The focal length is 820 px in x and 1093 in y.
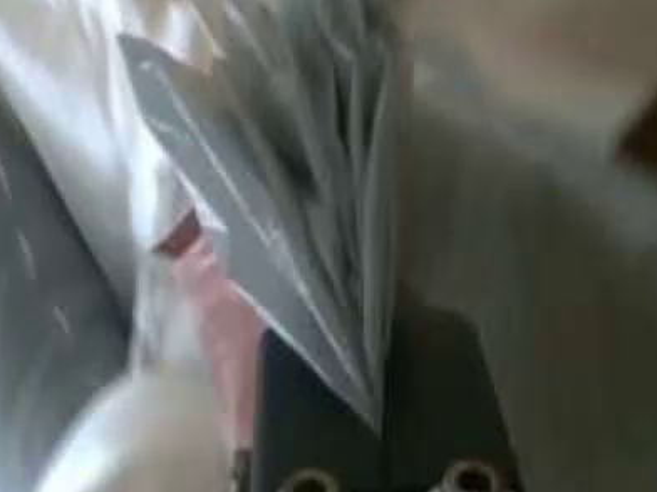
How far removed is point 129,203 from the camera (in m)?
0.753

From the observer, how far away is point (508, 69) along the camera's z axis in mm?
407

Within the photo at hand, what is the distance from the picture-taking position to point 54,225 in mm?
777

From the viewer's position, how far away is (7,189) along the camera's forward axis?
0.751m

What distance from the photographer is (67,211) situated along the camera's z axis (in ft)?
2.609

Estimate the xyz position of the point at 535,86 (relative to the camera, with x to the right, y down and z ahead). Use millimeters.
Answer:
(105, -61, 418)

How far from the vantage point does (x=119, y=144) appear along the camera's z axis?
745 millimetres

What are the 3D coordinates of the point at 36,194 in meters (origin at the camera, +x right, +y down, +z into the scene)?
(-0.282, -0.037, 0.771)

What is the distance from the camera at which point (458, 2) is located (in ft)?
1.196

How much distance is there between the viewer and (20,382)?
0.707 meters

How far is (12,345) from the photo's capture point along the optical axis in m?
0.715
